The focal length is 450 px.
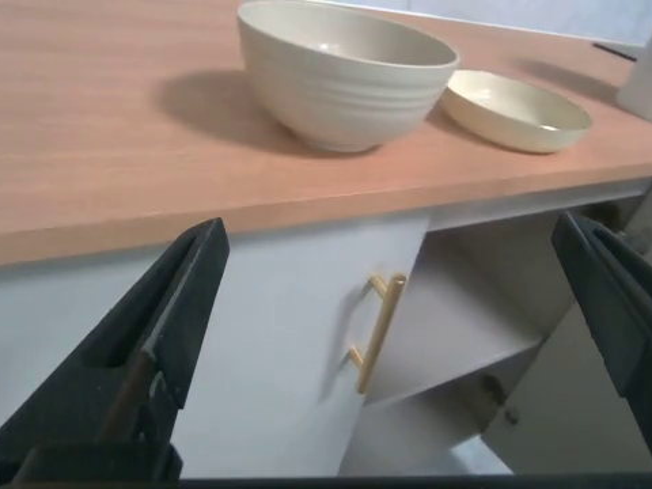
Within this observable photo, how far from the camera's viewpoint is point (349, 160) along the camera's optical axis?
0.978 feet

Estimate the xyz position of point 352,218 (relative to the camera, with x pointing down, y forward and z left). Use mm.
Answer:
(-18, 296, -18)

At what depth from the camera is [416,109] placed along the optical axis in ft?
0.904

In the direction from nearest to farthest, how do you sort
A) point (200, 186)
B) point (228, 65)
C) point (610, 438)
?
point (200, 186), point (228, 65), point (610, 438)

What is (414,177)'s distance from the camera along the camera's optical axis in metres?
0.297

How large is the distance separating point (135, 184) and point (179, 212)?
0.032 metres

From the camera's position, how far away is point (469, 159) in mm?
336

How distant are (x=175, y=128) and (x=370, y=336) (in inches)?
9.64

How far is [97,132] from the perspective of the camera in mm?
267

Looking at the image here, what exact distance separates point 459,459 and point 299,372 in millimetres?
732

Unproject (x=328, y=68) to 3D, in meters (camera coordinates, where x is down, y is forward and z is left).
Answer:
(-0.095, 0.240, -0.001)

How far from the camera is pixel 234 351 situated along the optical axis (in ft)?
1.071

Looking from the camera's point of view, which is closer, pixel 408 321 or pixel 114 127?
pixel 114 127

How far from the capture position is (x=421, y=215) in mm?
330

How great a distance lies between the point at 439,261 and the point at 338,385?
45.9 centimetres

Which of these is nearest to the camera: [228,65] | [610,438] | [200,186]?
[200,186]

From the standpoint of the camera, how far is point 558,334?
2.227 ft

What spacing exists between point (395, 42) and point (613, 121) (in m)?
0.331

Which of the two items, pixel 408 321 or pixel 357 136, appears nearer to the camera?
pixel 357 136

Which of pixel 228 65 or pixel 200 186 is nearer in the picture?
pixel 200 186

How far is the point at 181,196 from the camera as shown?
235mm

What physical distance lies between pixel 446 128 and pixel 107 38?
1.006 ft

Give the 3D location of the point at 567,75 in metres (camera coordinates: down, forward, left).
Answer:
(-0.269, 0.673, -0.383)
